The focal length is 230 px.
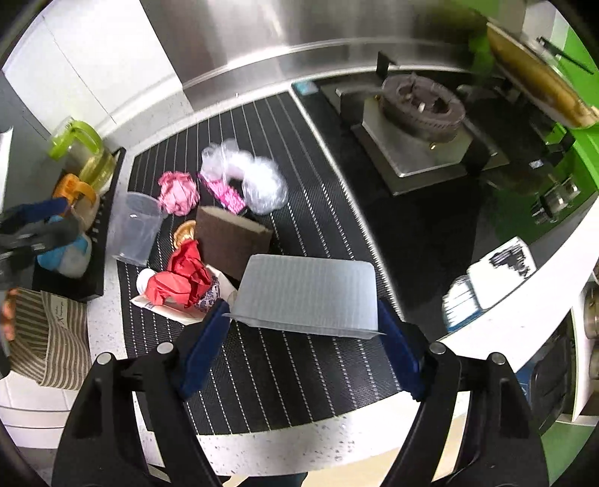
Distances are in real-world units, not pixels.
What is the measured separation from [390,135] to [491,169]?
151 mm

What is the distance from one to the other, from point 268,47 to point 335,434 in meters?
0.52

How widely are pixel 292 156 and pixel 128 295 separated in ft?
0.89

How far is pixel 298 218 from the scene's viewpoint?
233 millimetres

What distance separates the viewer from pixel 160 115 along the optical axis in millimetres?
319

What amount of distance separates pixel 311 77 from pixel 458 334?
0.44 meters

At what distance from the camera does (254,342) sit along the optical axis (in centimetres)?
19.3

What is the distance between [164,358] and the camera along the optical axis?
2.51 inches

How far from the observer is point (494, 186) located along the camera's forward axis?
0.21m

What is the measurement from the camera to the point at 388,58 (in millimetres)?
250

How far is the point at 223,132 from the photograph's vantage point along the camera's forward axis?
305mm

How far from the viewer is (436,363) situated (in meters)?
0.06

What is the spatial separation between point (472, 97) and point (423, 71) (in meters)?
0.16

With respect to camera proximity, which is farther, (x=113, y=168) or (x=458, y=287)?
(x=113, y=168)

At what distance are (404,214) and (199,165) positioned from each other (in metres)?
0.26

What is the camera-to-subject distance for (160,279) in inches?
6.52

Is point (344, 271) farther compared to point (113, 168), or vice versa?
point (113, 168)

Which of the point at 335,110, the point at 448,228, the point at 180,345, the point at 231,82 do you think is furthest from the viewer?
the point at 231,82

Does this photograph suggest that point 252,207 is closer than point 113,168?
Yes

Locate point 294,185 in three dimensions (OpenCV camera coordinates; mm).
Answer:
(-5, -64, 249)

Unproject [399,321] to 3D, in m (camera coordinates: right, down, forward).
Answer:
(0.042, 0.033, 0.088)

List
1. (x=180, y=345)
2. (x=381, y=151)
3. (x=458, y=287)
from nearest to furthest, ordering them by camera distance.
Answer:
(x=180, y=345)
(x=458, y=287)
(x=381, y=151)

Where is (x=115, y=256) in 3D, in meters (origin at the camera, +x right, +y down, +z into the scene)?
(-0.208, 0.015, 0.202)
